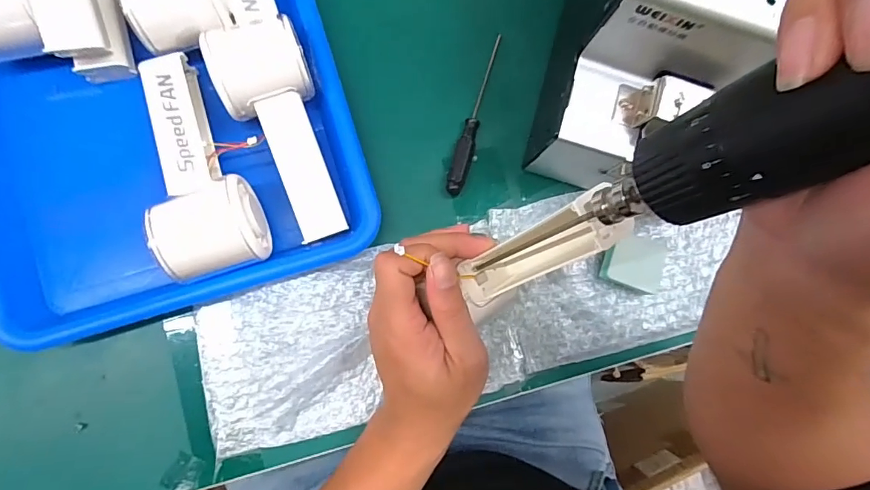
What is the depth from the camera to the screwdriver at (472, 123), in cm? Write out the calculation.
Edges: (497, 35), (451, 196)
Physical span parallel to the image plane ≈ 12.9 cm
Span in pixels = √((497 - 451)² + (196 - 35)²) = 167 px
Focal length ≈ 470 px
Depth = focal length × physical span / span in pixels = 470 × 12.9 / 167 = 36.3 cm
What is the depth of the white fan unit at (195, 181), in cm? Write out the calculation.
Edges: (159, 56), (216, 272)
Physical span parallel to the image plane ≈ 14.9 cm
Span in pixels = √((216 - 159)² + (272 - 56)²) = 223 px
Depth = focal length × physical span / span in pixels = 470 × 14.9 / 223 = 31.4 cm
